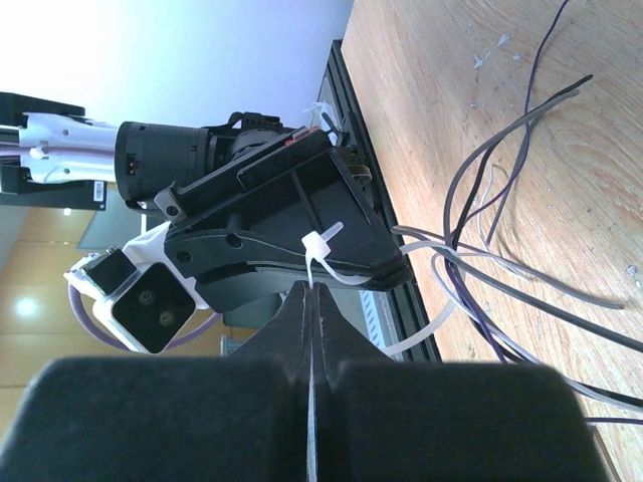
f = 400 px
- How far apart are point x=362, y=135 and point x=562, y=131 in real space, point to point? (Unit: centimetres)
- Best guess: 35.4 cm.
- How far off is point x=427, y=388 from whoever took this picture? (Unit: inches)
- Maybe 1.2 in.
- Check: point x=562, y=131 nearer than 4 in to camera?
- No.
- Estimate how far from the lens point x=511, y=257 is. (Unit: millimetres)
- 278 mm.
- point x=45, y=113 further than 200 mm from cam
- Yes.
